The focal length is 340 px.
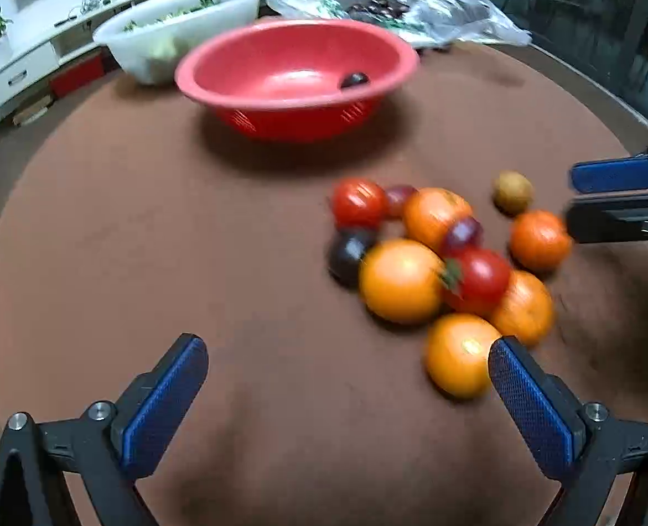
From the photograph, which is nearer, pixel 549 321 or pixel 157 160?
pixel 549 321

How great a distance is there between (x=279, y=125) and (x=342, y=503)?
0.760 feet

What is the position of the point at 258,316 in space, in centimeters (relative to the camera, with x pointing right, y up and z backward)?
(-3.6, -2.9, -18.4)

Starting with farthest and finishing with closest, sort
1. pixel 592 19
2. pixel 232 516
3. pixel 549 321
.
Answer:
pixel 592 19 → pixel 549 321 → pixel 232 516

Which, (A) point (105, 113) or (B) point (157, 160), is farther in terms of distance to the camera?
(A) point (105, 113)

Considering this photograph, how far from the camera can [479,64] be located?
0.37 meters

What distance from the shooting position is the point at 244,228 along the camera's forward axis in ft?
0.72

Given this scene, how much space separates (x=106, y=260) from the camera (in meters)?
0.21

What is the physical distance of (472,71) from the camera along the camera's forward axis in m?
0.35

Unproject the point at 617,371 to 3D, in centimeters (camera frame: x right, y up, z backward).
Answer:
(17.7, -7.1, -14.4)

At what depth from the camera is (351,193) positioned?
7.58 inches

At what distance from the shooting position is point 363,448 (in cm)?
14.3

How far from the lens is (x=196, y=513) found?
124mm

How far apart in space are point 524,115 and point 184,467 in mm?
413

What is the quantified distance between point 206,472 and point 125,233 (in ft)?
0.56

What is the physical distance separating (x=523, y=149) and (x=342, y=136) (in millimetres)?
167

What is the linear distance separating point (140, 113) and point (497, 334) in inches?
15.38

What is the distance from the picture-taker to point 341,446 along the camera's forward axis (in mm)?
144

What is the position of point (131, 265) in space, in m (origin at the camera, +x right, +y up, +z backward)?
(-0.129, -0.003, -0.205)

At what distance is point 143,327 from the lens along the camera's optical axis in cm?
18.0

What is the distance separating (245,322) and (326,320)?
0.143 feet

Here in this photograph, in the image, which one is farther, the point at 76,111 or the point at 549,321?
the point at 76,111

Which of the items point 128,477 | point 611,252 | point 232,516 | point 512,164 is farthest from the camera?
point 512,164
